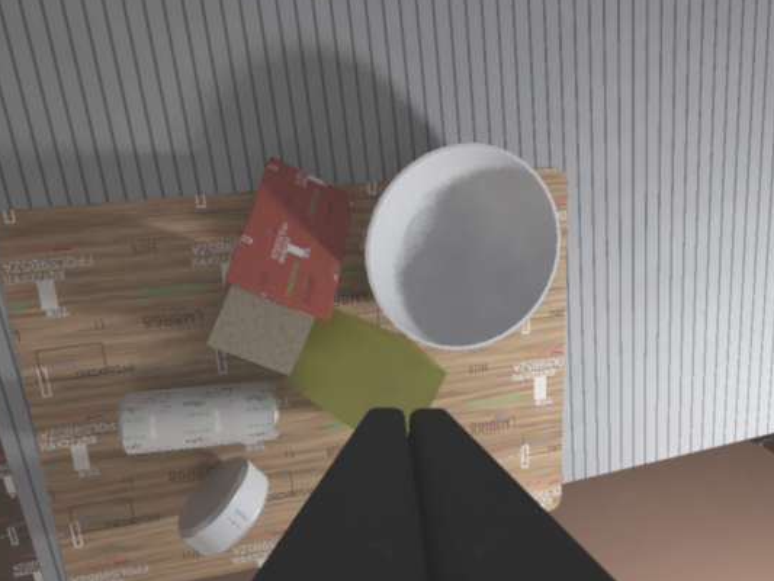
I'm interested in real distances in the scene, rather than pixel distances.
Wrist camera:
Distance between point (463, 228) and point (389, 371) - 15.9 cm
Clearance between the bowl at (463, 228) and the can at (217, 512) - 18.3 cm
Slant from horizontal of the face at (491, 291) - 52 degrees
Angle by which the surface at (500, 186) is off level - 57 degrees
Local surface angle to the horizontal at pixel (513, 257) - 54 degrees
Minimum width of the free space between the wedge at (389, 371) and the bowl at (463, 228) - 1.0 cm
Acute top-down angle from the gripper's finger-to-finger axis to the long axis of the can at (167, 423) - 1 degree
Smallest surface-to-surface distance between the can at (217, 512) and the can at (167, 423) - 1.7 cm
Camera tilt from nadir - 19 degrees
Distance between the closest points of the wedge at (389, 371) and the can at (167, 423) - 1.2 cm
